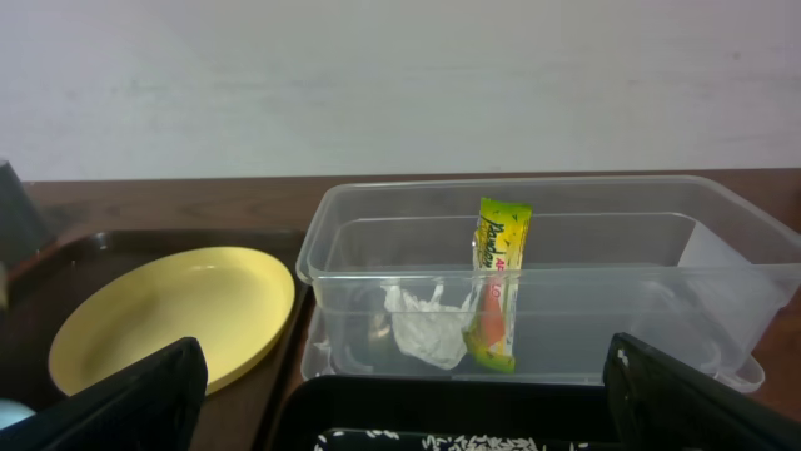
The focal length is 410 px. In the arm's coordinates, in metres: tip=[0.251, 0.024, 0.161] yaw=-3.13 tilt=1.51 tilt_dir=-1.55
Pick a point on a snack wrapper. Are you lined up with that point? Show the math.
Snack wrapper: pixel (498, 238)
Going straight down, the gripper lands: below the picture
Error right in the picture ≈ 0.072 m
Error up in the picture ≈ 0.214 m
Picture right, in the arm's axes = (cos(yaw), sin(yaw)) = (cos(-3.13), sin(-3.13)) = (-1.000, -0.012)
Picture up, in the arm's axes = (-sin(yaw), cos(yaw)) = (0.012, -1.000)
Move = error right × picture right + error up × picture up = 0.072 × (-1.000, -0.012) + 0.214 × (0.012, -1.000) = (-0.069, -0.215) m
Goal = tip + move = (0.251, 0.024) + (-0.069, -0.215) = (0.182, -0.191) m
Length of the move = √((-0.069)² + (-0.215)²) = 0.226 m
Lined up (within 0.02 m)? 0.226 ≥ 0.02, so no
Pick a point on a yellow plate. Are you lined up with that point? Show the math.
Yellow plate: pixel (213, 293)
Going straight down, the gripper lands: below the picture
Error right in the picture ≈ -0.186 m
Error up in the picture ≈ 0.236 m
Picture right, in the arm's axes = (cos(yaw), sin(yaw)) = (cos(-3.13), sin(-3.13)) = (-1.000, -0.012)
Picture up, in the arm's axes = (-sin(yaw), cos(yaw)) = (0.012, -1.000)
Move = error right × picture right + error up × picture up = -0.186 × (-1.000, -0.012) + 0.236 × (0.012, -1.000) = (0.189, -0.234) m
Goal = tip + move = (0.251, 0.024) + (0.189, -0.234) = (0.440, -0.210) m
Length of the move = √(0.189² + (-0.234)²) = 0.301 m
Lined up (within 0.02 m)? 0.301 ≥ 0.02, so no
